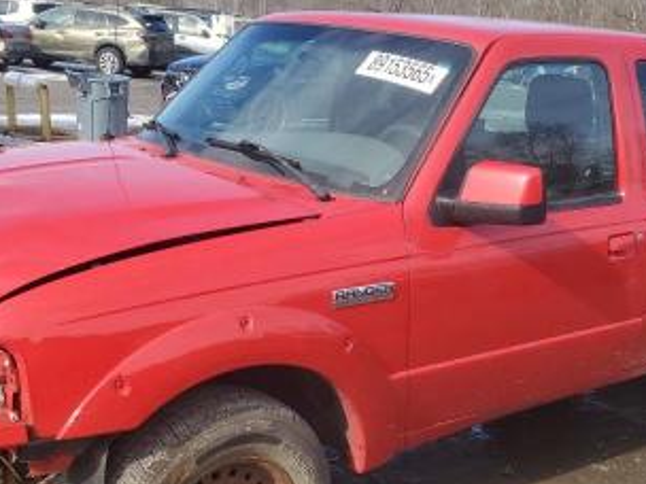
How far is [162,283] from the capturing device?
3097 mm

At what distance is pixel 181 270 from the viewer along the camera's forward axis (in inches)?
124

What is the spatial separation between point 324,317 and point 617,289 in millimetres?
1568

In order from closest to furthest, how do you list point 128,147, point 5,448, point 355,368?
point 5,448 < point 355,368 < point 128,147

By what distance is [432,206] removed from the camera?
3.70 meters

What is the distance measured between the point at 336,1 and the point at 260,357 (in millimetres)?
62307

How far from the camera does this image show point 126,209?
335 centimetres

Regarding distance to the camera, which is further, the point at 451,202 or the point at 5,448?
the point at 451,202

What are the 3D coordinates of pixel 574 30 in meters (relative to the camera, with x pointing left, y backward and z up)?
(-1.05, -4.50, 0.88)

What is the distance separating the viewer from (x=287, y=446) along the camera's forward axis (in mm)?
3423

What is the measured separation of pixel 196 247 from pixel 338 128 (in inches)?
37.9

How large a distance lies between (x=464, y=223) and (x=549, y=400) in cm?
112

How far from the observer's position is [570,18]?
51.4 metres

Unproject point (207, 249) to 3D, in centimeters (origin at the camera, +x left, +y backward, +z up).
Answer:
(35, -324, -2)

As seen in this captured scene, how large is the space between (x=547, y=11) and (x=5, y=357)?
5226 centimetres

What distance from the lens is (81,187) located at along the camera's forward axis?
358cm

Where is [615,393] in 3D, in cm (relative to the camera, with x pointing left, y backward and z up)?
(-175, -630, -91)

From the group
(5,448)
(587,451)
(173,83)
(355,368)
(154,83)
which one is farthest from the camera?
(154,83)

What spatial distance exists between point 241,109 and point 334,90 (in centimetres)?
42

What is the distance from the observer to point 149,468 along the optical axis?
314 centimetres

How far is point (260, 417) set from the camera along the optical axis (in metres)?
3.33

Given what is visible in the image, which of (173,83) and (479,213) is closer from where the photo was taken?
(479,213)
